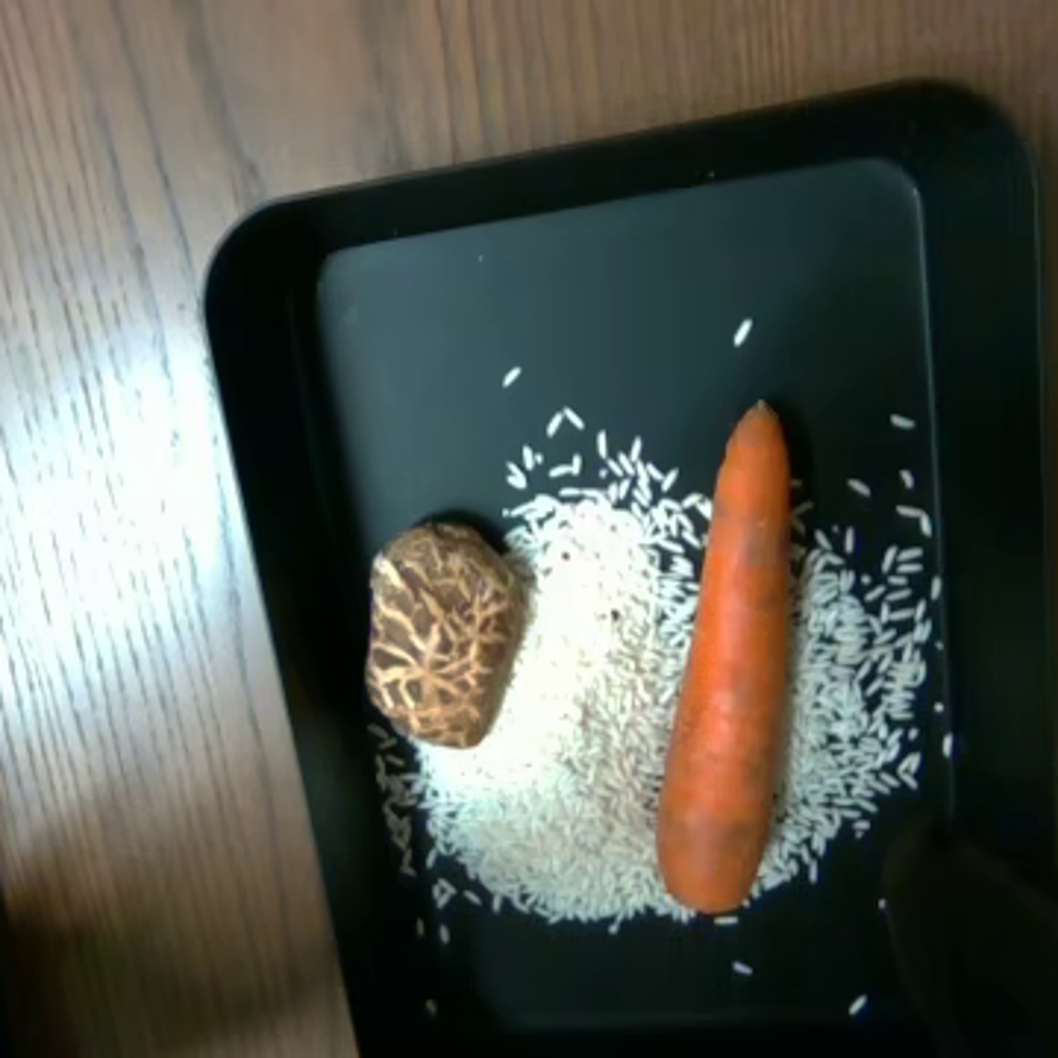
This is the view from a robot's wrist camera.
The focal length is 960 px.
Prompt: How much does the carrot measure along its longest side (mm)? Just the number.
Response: 129

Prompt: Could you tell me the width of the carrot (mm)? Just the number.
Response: 24

